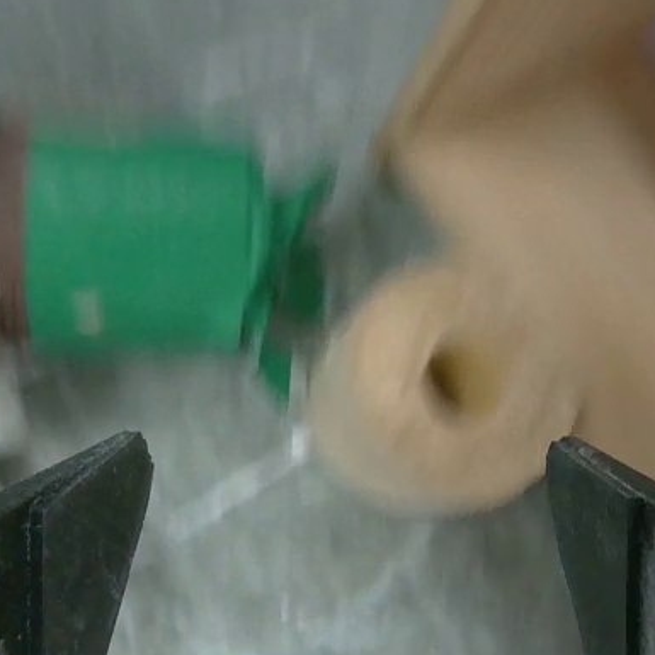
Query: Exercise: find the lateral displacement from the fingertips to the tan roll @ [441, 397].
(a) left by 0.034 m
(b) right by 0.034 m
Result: (b)
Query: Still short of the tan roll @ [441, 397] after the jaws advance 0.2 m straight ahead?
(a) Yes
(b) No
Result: (b)
